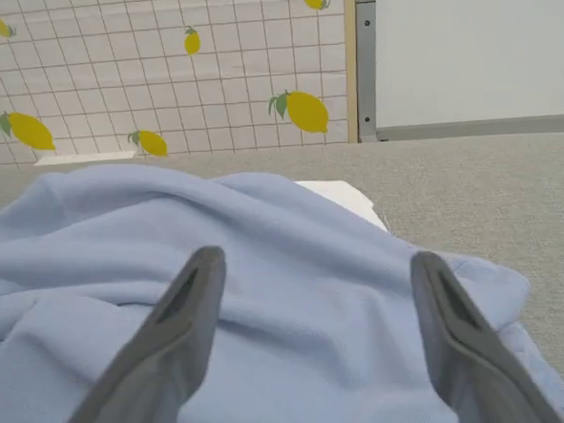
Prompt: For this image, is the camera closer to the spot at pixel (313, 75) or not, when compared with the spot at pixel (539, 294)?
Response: No

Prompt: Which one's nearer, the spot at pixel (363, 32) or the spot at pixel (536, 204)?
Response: That would be the spot at pixel (536, 204).

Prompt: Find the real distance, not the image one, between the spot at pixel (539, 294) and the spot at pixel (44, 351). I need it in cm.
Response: approx 24.9 cm

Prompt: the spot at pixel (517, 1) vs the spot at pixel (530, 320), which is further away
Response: The spot at pixel (517, 1) is the farther one.

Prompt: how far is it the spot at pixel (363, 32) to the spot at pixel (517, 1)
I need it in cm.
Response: About 33.4 cm apart.

